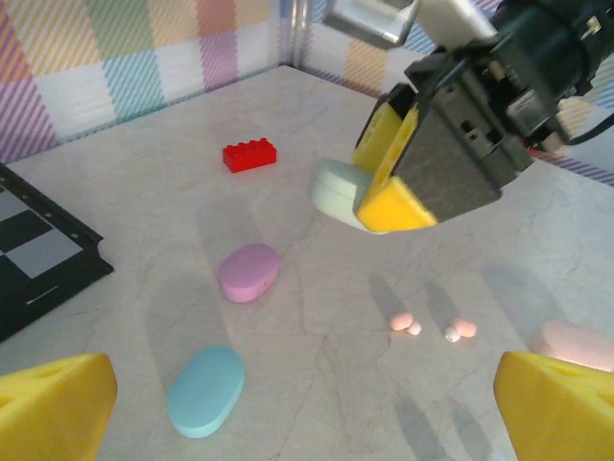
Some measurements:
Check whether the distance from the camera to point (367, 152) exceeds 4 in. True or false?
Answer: true
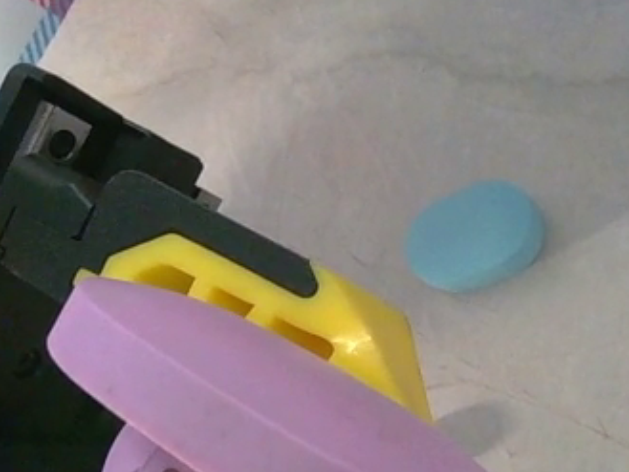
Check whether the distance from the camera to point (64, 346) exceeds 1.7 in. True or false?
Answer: true
